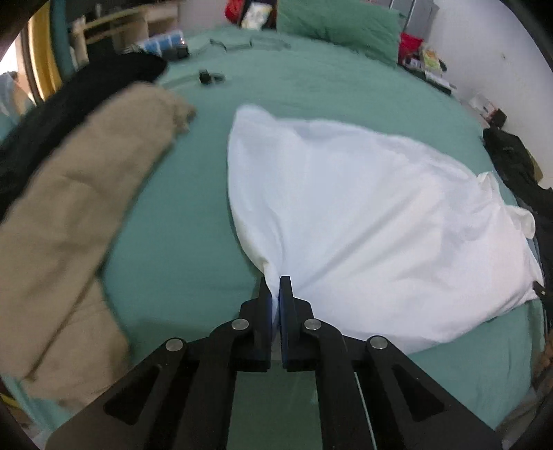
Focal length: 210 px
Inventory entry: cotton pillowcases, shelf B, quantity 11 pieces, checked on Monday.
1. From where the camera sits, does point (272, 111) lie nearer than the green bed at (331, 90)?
Yes
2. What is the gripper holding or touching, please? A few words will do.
A pale white cloth
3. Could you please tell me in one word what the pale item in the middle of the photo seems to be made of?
Fabric
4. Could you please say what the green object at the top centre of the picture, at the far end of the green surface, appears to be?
A green pillow or cushion
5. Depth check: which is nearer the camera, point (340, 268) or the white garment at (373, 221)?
point (340, 268)
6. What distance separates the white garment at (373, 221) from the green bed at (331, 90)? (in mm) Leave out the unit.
281
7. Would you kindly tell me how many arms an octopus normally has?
Eight arms
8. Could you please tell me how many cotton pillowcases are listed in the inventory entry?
11 pieces
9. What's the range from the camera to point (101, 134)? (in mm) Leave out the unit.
106
